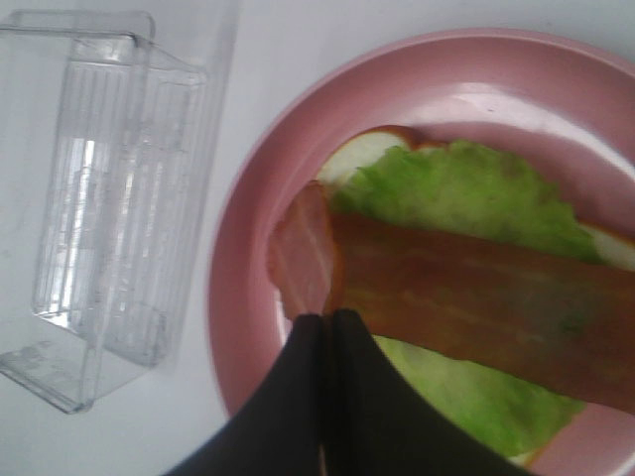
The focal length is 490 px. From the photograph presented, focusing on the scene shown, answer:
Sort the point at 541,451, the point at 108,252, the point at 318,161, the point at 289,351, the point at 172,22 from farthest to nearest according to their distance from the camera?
the point at 108,252 → the point at 172,22 → the point at 318,161 → the point at 541,451 → the point at 289,351

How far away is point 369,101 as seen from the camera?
208mm

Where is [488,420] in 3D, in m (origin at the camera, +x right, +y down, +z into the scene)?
(0.059, 0.070, 0.174)

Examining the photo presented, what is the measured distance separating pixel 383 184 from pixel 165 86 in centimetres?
15.2

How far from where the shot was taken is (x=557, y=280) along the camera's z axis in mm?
159

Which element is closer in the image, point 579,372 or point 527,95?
point 579,372

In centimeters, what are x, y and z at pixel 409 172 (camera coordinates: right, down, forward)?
(3.5, -1.8, 18.8)

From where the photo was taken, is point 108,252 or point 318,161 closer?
point 318,161

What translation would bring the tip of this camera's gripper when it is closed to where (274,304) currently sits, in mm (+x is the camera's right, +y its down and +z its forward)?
(-21, 10, 117)

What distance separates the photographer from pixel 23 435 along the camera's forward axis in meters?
0.34

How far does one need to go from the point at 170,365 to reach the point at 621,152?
24.0 centimetres

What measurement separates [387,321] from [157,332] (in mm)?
153

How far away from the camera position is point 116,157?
0.29m

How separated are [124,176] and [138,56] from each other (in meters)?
0.09

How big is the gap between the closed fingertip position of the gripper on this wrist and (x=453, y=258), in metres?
0.07

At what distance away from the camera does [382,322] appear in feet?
0.62

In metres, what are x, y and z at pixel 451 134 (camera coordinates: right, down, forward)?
(0.054, -0.035, 0.201)

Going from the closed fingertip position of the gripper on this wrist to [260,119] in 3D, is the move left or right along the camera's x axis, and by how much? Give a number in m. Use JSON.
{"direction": "left", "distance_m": 0.029}

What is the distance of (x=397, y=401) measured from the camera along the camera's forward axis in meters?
0.08

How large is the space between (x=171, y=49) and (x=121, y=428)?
223 mm

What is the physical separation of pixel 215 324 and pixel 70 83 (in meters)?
0.19

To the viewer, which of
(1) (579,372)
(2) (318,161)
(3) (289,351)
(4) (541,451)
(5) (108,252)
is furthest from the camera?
(5) (108,252)

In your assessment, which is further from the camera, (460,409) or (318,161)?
(318,161)

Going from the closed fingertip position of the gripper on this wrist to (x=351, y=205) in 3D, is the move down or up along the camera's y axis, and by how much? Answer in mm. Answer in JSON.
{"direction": "up", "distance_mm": 37}

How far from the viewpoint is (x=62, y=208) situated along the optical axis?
1.049ft

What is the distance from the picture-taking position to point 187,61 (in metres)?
0.27

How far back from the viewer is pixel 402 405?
7.8 centimetres
